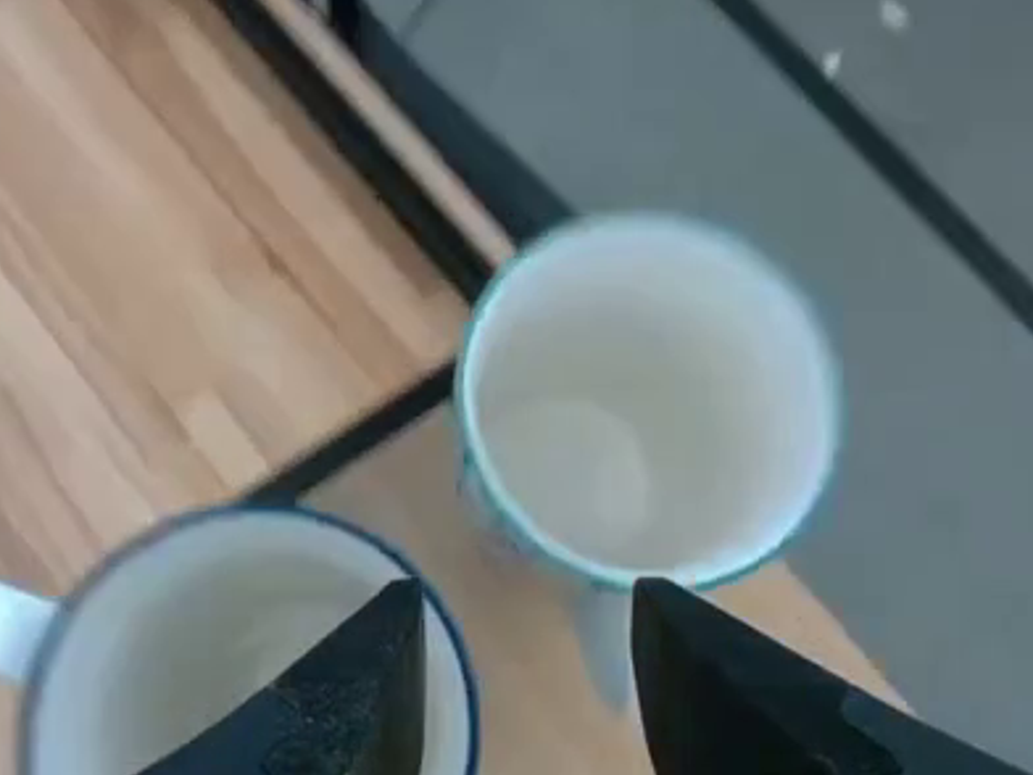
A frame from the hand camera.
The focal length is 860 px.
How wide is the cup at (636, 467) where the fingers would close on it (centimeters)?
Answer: 8.2 cm
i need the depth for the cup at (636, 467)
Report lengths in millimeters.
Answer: 275 mm
